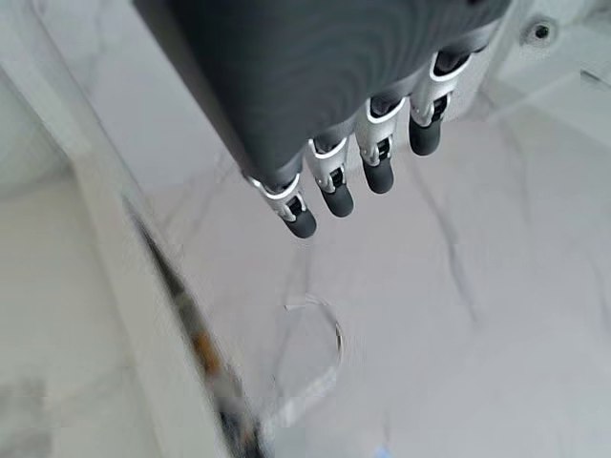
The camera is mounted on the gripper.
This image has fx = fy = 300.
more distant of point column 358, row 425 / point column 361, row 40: point column 358, row 425
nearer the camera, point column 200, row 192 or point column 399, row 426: point column 399, row 426
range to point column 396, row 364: 21.5 inches
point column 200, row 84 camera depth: 2.5 inches
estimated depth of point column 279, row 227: 27.7 inches
